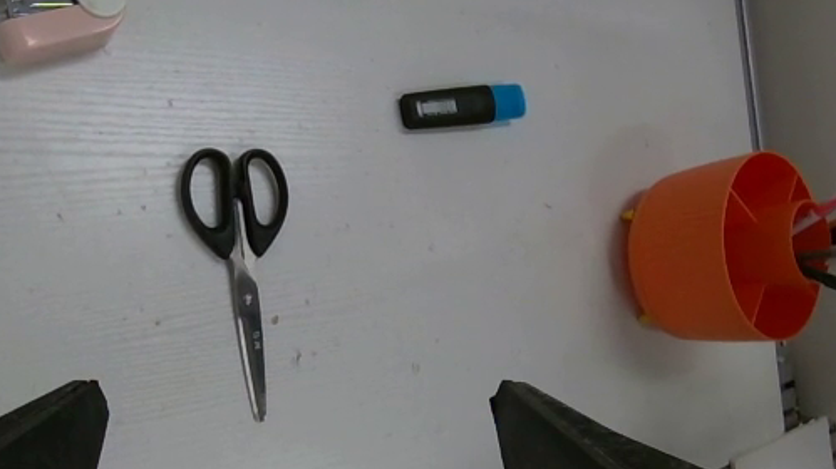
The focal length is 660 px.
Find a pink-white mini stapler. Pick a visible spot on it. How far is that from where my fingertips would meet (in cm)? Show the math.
Where the fingertips would meet: pixel (298, 394), depth ≈ 14.9 cm
Pink-white mini stapler: pixel (64, 7), depth ≈ 31.5 cm
Forward = object depth - fingertip depth = 31.5 - 14.9 = 16.6 cm
Right of the fingertips ≈ -12.0 cm
Down from the fingertips ≈ -16.9 cm
Total distance = √(forward² + right² + down²) = √(16.6² + (-12.0)² + (-16.9)²) = 26.6 cm
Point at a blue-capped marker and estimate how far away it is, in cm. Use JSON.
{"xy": [478, 104], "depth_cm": 45.5}
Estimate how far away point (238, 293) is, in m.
0.375
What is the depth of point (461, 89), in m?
0.452
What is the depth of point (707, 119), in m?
0.627
